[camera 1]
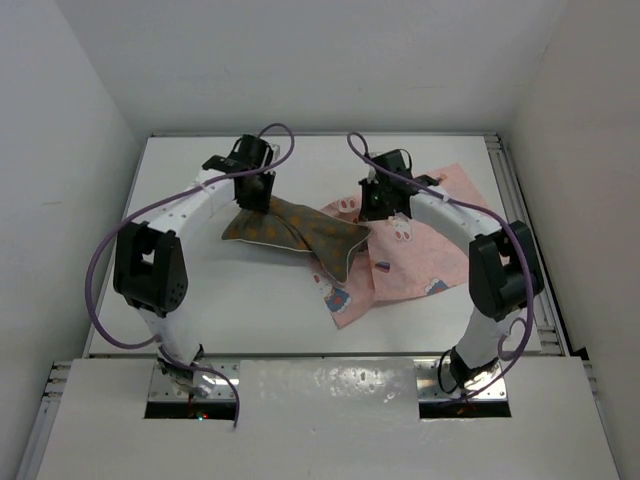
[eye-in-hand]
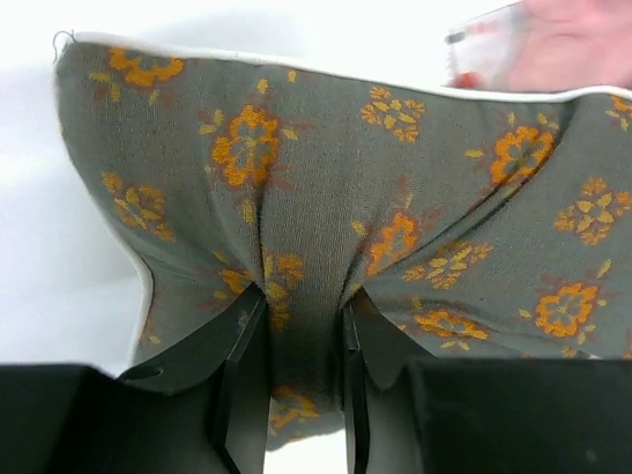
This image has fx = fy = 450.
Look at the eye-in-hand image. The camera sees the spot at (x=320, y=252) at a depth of 0.127 metres.
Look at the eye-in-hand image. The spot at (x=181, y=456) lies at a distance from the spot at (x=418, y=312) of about 0.115 metres.
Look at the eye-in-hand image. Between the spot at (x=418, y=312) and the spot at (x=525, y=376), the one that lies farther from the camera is the spot at (x=418, y=312).
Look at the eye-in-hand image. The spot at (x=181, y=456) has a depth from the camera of 0.060 metres.
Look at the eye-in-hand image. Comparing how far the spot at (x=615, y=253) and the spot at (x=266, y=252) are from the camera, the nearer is the spot at (x=266, y=252).
